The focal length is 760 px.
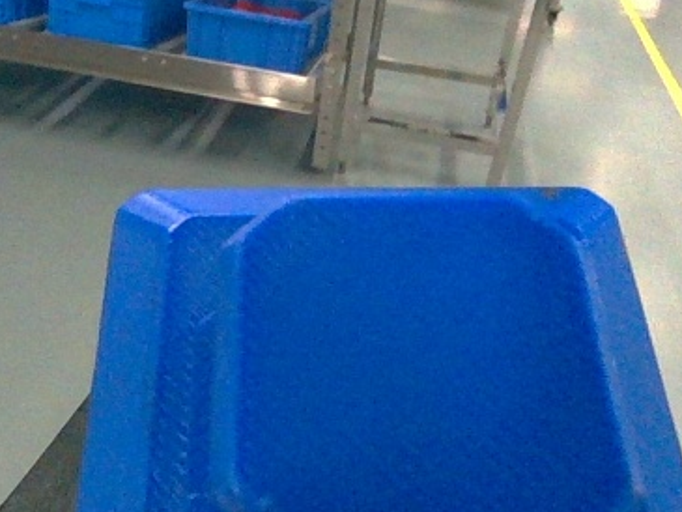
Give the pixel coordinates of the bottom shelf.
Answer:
(40, 43)

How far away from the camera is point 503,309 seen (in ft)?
0.215

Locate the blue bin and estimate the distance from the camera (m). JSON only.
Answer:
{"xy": [256, 25], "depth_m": 2.027}

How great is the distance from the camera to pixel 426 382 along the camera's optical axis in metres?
0.064

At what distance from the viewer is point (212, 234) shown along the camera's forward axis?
2.62 inches

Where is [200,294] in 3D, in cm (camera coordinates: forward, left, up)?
(6.5, 1.2, -0.3)

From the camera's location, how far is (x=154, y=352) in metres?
0.065

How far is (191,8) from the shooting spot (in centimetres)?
203.0

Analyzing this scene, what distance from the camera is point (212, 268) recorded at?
2.56 inches

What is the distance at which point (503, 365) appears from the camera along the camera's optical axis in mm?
65

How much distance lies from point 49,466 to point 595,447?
50 millimetres

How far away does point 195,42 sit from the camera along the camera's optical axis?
81.96 inches

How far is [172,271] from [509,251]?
0.029 metres

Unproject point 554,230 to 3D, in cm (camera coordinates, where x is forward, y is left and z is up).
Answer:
(6.7, -1.8, 0.2)

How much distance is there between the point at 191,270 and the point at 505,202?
2.9 cm

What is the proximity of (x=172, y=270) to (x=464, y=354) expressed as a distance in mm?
26
